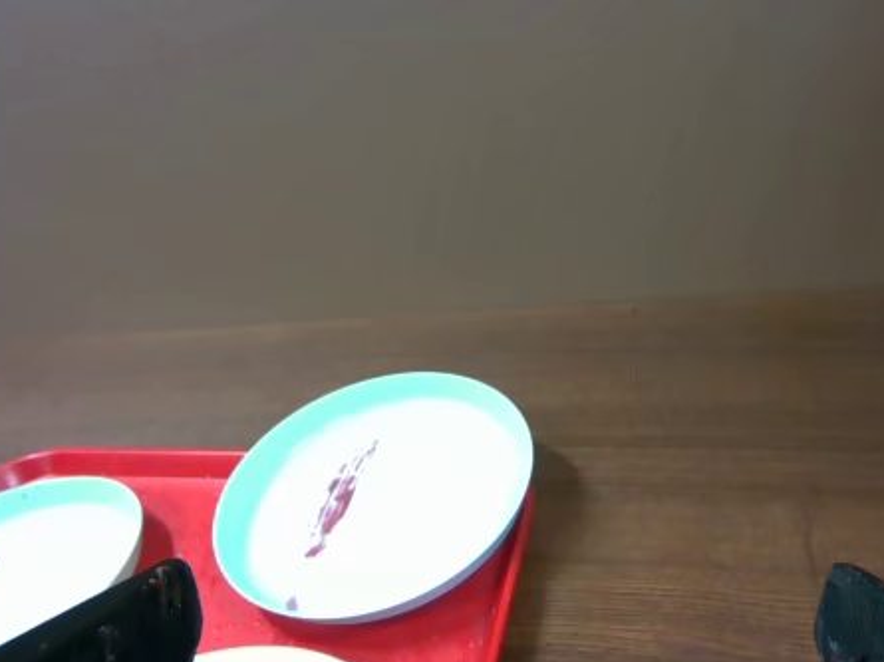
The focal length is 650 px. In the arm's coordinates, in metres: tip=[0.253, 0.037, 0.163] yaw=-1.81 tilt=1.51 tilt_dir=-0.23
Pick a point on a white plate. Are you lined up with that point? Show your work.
White plate: at (12, 557)
Going straight down, the gripper lands: below the picture
Offset right in the picture ~ -0.329 m
Offset up in the picture ~ 0.219 m
Picture right, in the arm's axes = (cos(yaw), sin(yaw)) = (cos(-1.81), sin(-1.81)) = (-0.237, -0.972)
Picture up, in the arm's axes = (-sin(yaw), cos(yaw)) = (0.972, -0.237)
Move = offset right * picture right + offset up * picture up = -0.329 * (-0.237, -0.972) + 0.219 * (0.972, -0.237) = (0.291, 0.268) m
New position = tip + move = (0.253, 0.037) + (0.291, 0.268) = (0.544, 0.305) m
Length of the move = sqrt(0.291**2 + 0.268**2) = 0.396 m
Lined up (within 0.02 m)? 0.396 >= 0.02, so no
